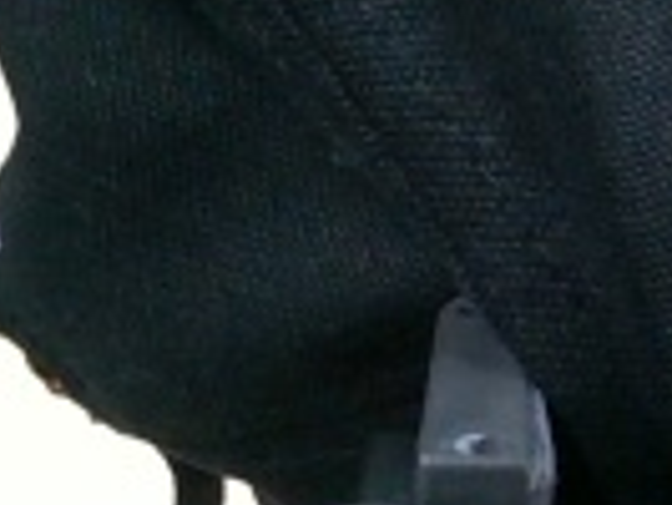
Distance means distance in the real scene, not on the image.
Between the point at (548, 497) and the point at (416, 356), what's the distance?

0.025 meters

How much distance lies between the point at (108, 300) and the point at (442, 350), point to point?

0.036 meters

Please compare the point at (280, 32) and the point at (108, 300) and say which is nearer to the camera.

the point at (280, 32)

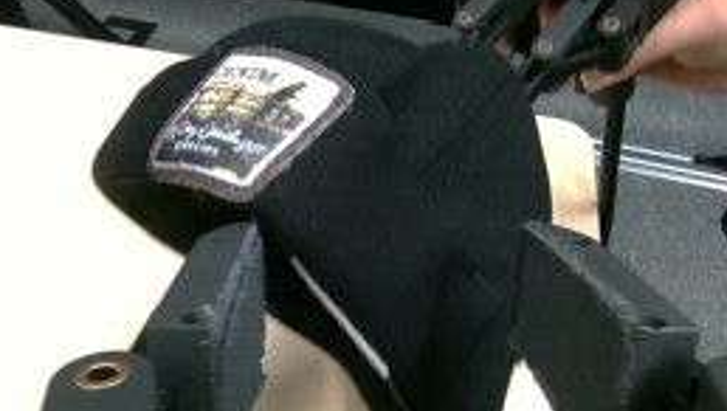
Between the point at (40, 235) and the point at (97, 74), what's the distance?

0.161 meters

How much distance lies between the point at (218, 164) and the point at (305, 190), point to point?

0.019 meters

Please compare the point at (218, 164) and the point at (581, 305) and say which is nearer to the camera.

the point at (581, 305)

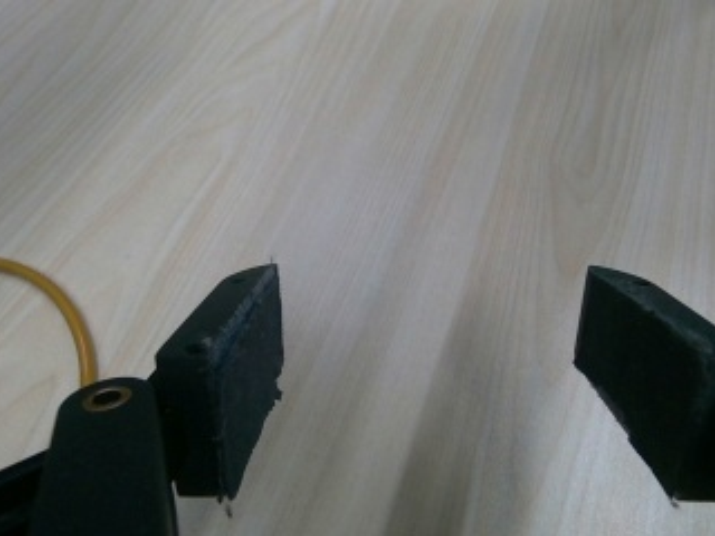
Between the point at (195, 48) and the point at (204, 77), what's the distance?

0.027 meters

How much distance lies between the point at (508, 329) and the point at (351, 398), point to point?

0.061 meters

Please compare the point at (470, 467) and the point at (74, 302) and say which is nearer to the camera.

the point at (470, 467)

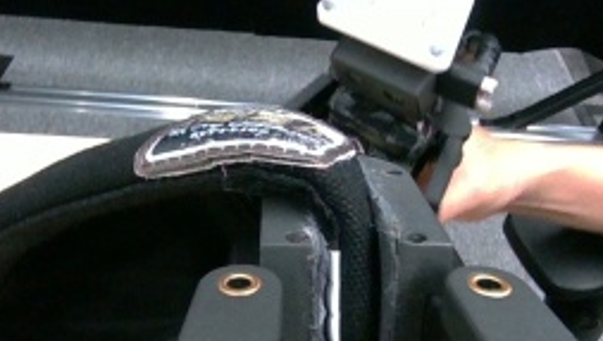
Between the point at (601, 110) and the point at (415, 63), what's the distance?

1.676 meters

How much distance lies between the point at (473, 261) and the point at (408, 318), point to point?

1.213 meters

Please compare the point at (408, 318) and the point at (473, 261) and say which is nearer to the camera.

the point at (408, 318)

